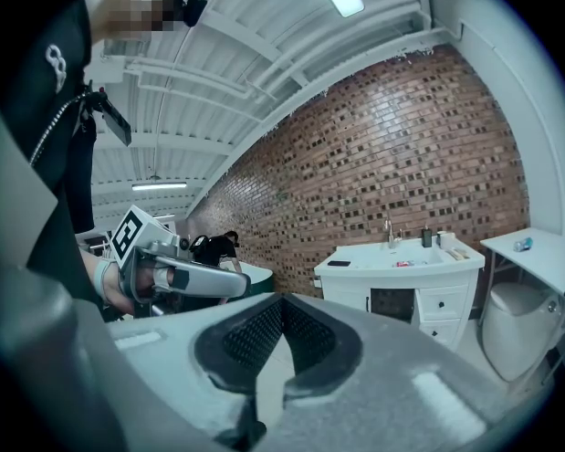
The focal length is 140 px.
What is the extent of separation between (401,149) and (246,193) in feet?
6.712

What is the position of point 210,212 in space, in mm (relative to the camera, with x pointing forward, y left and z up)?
(3372, 1891, 356)

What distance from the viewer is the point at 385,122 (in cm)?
82.1

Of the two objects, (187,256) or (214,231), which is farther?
(214,231)

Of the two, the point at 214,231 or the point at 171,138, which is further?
the point at 214,231

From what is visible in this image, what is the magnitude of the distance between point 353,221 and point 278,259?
1132 millimetres

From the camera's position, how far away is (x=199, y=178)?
334.3cm

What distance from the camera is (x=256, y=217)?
2096 mm

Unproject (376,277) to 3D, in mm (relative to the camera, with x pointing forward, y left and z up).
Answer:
(653, -522, -286)

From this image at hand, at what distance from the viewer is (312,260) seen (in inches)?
59.85

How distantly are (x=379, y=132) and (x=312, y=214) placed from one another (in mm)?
993

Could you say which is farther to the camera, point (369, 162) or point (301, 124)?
point (301, 124)

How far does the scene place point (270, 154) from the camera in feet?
5.635

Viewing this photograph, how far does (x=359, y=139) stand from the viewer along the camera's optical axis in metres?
1.003

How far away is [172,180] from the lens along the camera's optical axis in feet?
9.538

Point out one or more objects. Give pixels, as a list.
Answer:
- cabinet [447,301]

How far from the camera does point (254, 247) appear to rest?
2.248 meters

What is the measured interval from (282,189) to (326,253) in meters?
0.914
